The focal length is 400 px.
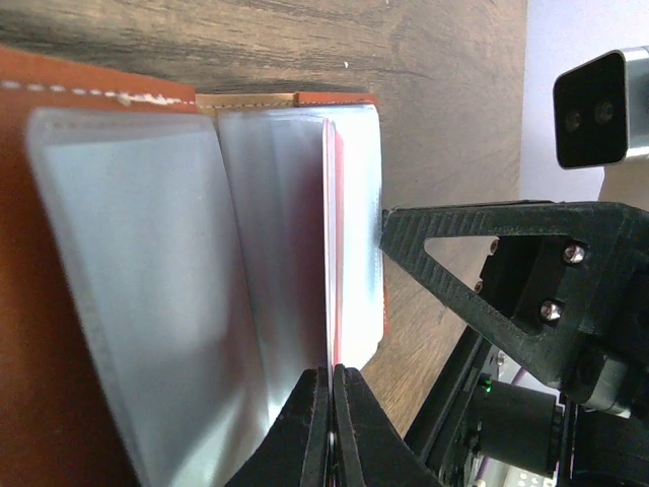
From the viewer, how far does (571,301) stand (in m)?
0.133

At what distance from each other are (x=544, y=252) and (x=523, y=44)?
0.396 meters

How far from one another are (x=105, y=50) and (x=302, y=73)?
6.1 cm

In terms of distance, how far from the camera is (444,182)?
24.7cm

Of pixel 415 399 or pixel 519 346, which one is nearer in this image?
pixel 519 346

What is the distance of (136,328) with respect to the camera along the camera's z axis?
7.7 centimetres

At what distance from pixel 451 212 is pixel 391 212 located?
0.021m

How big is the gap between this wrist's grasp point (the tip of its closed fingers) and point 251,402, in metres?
0.028

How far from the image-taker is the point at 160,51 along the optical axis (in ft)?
0.269

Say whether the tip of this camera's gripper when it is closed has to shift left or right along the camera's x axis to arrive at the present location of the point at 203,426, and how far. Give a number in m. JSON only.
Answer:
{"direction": "left", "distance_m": 0.031}

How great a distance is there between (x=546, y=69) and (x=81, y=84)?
0.554 meters

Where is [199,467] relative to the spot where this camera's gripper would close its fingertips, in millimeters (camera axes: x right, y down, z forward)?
(-32, 19, 0)

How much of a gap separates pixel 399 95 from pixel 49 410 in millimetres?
169

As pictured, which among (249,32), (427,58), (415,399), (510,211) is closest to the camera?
(249,32)

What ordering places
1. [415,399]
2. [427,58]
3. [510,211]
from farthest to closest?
1. [415,399]
2. [427,58]
3. [510,211]

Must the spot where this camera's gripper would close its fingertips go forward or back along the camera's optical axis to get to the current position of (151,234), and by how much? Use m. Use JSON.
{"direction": "back", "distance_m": 0.017}

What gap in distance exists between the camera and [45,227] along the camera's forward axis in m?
0.064

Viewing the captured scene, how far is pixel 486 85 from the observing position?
31.3 cm

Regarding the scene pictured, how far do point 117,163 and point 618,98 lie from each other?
6.73 inches

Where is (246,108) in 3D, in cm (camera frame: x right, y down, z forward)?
(-2.1, -3.6, 10.2)

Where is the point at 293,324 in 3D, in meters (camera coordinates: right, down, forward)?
(-0.010, 0.021, 0.110)

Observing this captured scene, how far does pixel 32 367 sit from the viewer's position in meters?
0.065

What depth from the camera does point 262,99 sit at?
0.355 ft

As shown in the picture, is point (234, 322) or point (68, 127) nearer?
point (68, 127)

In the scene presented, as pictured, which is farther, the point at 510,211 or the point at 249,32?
the point at 510,211

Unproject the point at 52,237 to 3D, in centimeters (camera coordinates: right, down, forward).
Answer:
(-4.6, -0.1, 6.6)

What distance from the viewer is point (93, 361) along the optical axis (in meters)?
0.072
